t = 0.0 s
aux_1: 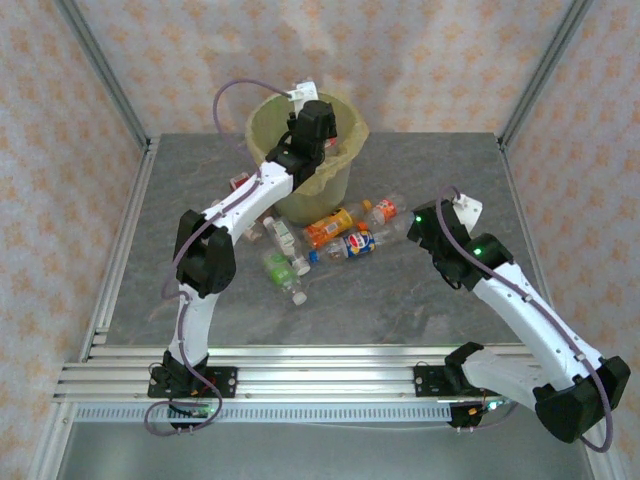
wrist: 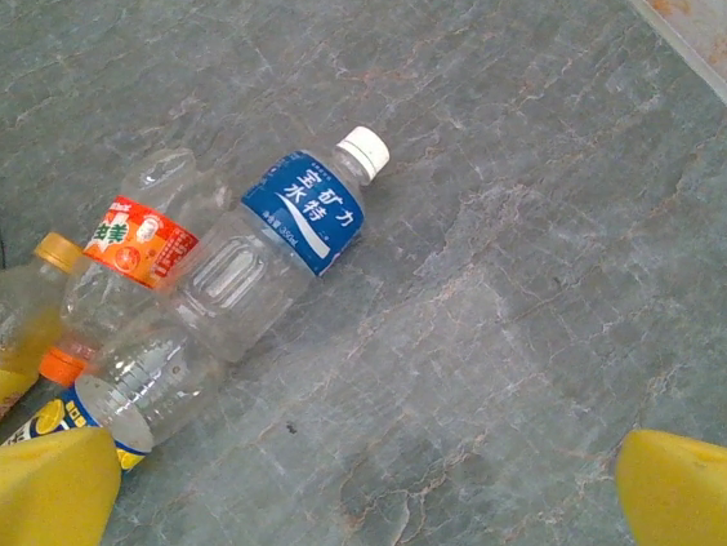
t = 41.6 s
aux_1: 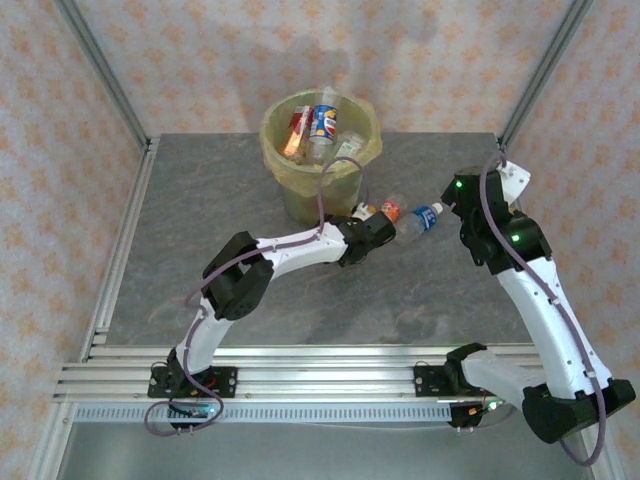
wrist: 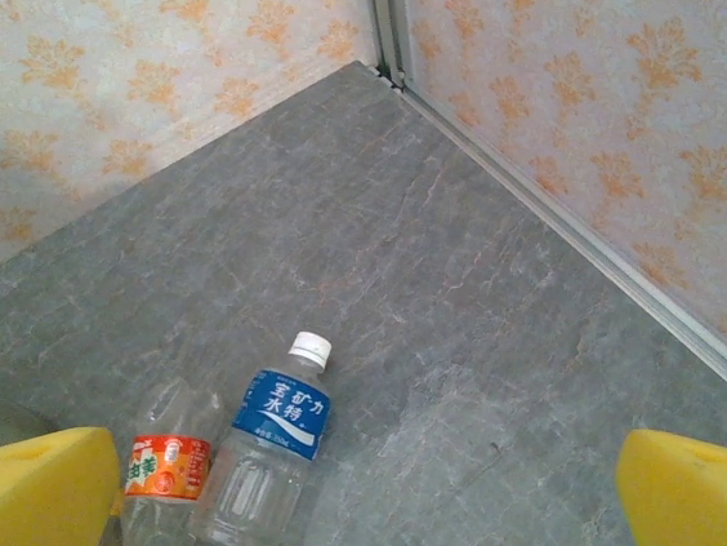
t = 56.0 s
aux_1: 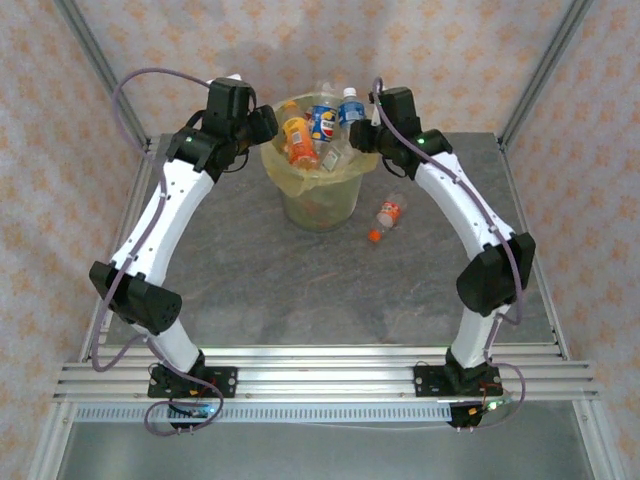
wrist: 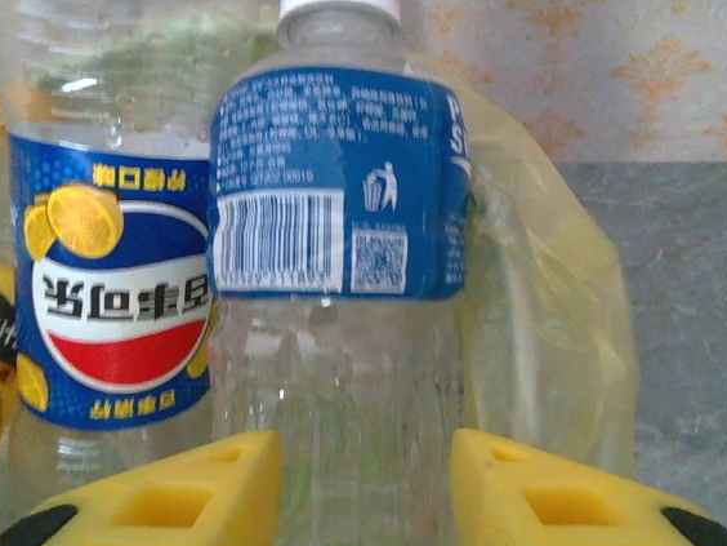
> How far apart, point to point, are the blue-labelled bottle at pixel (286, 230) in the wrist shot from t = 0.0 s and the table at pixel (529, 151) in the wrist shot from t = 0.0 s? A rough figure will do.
18 centimetres
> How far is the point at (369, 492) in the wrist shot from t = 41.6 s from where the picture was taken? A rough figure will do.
38 centimetres
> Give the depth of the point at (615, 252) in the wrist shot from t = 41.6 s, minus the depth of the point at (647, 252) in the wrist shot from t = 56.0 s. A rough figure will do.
11 centimetres
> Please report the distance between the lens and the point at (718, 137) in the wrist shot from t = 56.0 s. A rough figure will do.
38 centimetres
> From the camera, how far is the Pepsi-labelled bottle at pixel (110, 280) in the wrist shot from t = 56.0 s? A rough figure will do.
13 centimetres
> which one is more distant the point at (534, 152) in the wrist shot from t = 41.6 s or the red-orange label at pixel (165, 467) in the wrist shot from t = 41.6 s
the point at (534, 152) in the wrist shot from t = 41.6 s
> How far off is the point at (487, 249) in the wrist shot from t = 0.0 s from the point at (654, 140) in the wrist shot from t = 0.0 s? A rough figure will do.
14 centimetres
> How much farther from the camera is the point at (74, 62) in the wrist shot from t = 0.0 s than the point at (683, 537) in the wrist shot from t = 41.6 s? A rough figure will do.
34 centimetres
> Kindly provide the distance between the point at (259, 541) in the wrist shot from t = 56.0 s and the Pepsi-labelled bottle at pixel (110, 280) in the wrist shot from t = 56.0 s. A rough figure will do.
8 centimetres
